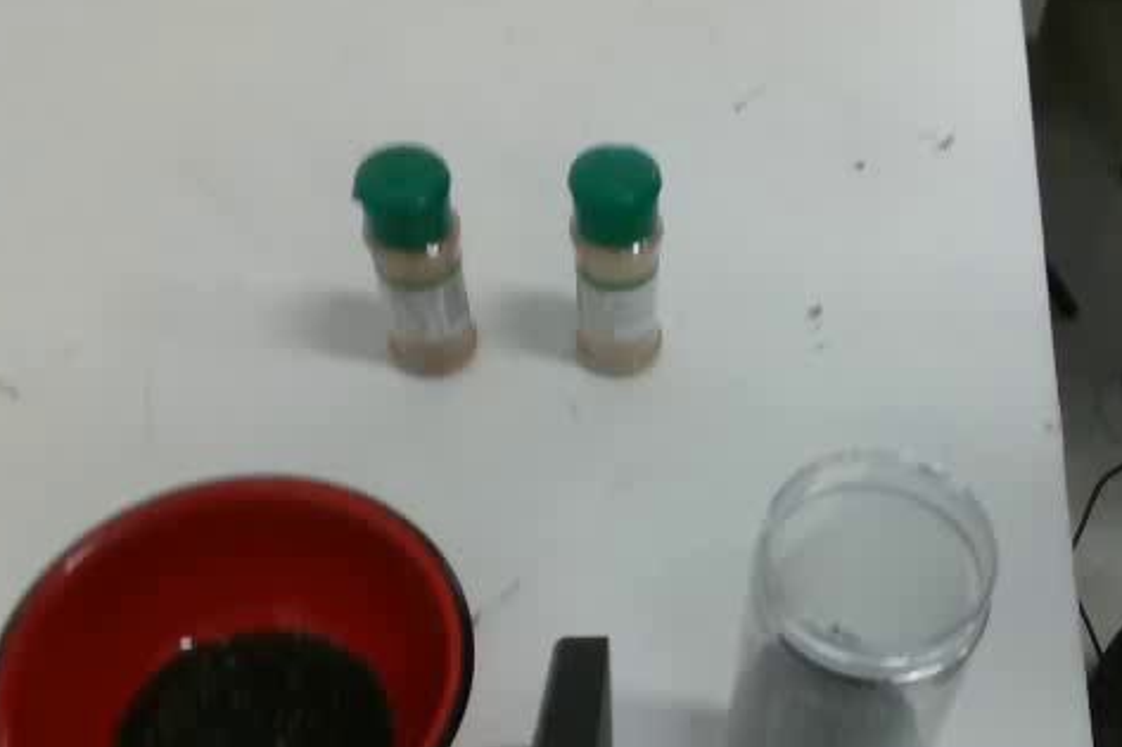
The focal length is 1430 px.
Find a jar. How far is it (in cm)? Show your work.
Pixel: (402, 186)
Edge pixels: (375, 268), (459, 252)
Size in pixels = sqrt((459 - 375)^2 + (268 - 252)^2) = 86 px
True size ≈ 3.3 cm
Distance from the camera = focal length * true size / size in pixels = 1430 * 3.3 / 86 = 54.9 cm
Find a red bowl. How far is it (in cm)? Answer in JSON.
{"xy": [266, 553], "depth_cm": 52.6}
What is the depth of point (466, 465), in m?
0.591
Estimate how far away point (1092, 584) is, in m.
1.197
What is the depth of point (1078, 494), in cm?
124.8
